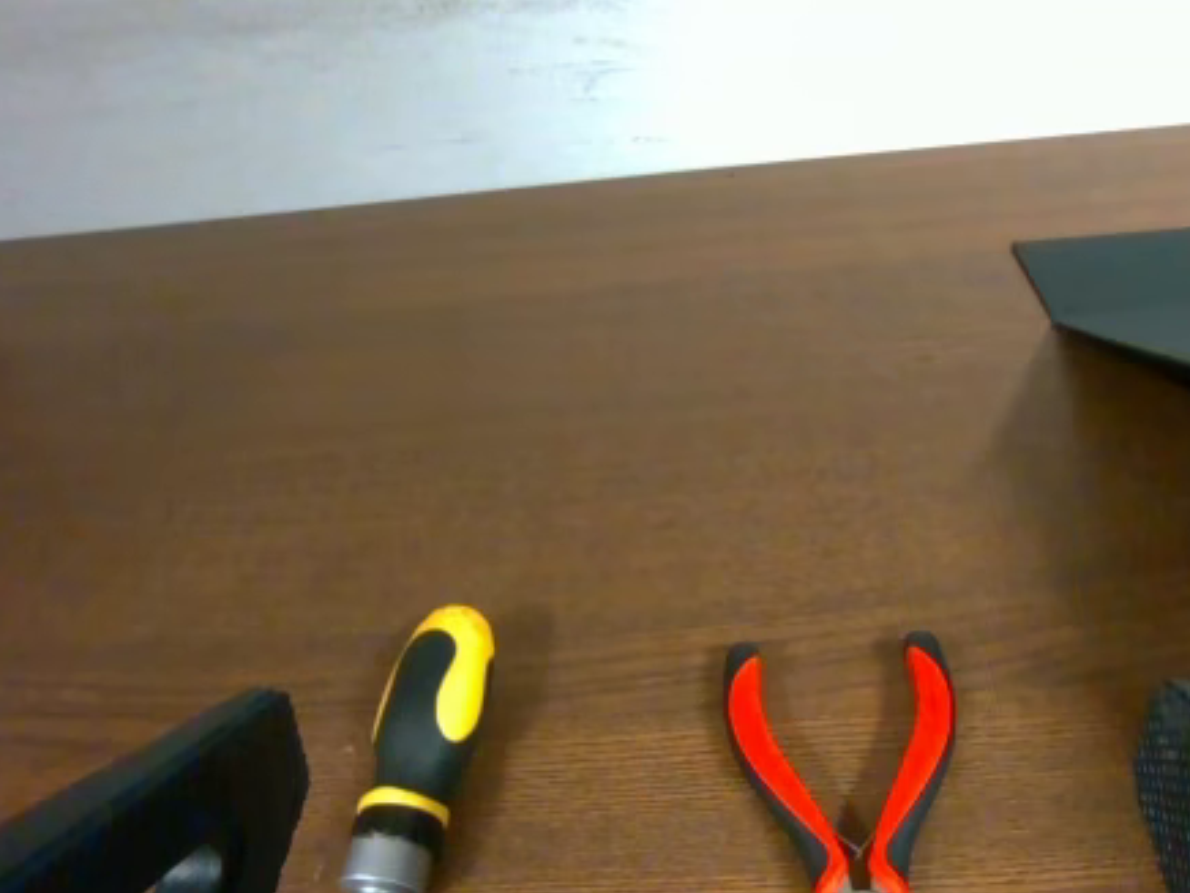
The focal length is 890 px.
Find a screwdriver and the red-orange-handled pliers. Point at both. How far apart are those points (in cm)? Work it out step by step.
Screwdriver: pixel (435, 692), depth ≈ 25.3 cm
Red-orange-handled pliers: pixel (773, 776), depth ≈ 24.3 cm
Difference across the image ≈ 9.8 cm
Depth difference = 25.3 − 24.3 = 1.0 cm
Total distance = √(difference across the image² + depth difference²) = √(9.8² + 1.0²) = 9.9 cm
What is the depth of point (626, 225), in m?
0.549
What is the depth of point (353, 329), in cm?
47.7
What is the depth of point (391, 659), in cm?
30.1
